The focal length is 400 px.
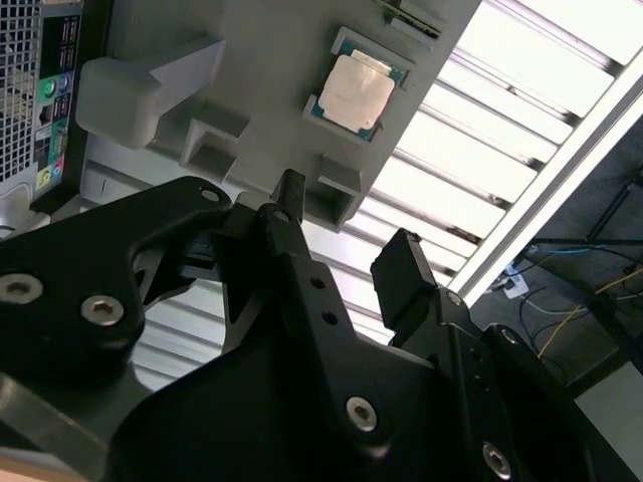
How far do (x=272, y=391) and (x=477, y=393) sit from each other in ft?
0.137

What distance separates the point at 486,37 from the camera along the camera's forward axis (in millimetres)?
268

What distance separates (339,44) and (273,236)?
201 mm

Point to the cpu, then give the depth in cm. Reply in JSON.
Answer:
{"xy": [357, 92], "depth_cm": 27.0}

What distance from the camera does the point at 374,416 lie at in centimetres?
6.4

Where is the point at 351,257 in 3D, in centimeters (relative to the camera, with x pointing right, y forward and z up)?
(2.9, 36.8, -1.7)

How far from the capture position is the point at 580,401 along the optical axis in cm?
164.0

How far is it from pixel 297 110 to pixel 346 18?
0.227 ft

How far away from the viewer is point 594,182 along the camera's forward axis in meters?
1.178

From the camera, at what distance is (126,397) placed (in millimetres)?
61

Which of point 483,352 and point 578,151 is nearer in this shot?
point 483,352

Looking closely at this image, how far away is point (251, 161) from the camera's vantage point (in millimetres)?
315

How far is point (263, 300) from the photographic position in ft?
0.309

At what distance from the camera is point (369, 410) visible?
2.52 inches

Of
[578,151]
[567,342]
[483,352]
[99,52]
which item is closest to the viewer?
[483,352]

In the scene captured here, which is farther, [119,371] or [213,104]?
[213,104]

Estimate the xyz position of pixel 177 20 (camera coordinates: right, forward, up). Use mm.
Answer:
(-96, 264, 146)

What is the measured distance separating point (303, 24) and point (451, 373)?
0.250 metres
